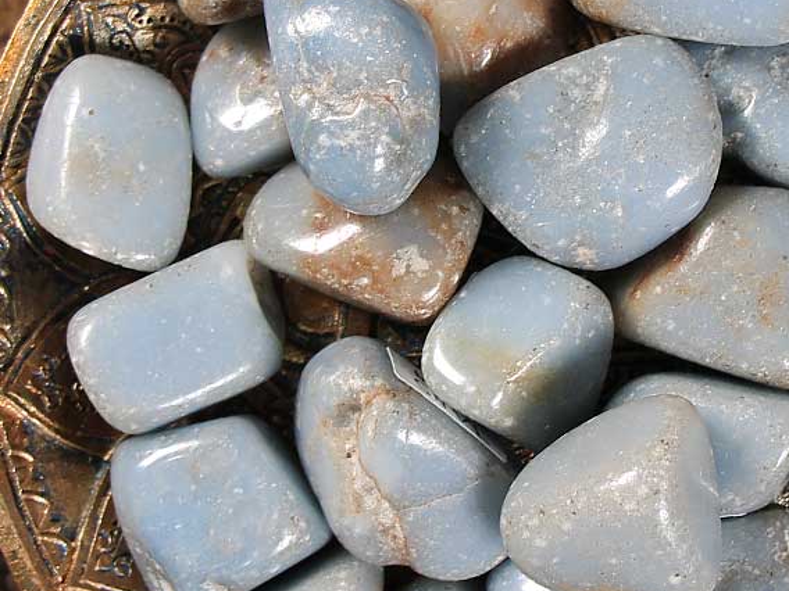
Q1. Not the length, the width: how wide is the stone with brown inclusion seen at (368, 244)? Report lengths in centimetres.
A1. 1.8 centimetres.

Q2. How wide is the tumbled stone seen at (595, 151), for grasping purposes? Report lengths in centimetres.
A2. 2.3 centimetres.

